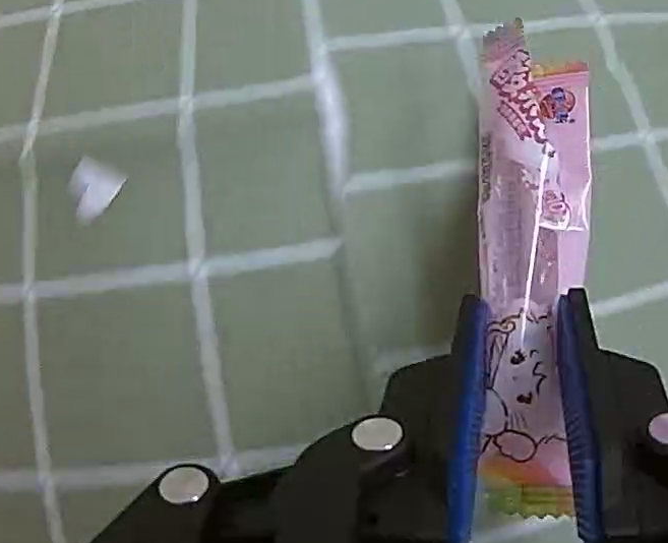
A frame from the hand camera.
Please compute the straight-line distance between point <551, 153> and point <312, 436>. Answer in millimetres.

~85 mm

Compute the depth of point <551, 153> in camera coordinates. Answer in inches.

~4.7 in

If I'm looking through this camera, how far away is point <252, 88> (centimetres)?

~17.4 cm

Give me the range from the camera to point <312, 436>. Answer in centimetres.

~14.5 cm

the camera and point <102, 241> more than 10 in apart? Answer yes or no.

no

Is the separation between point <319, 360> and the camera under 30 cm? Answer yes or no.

yes

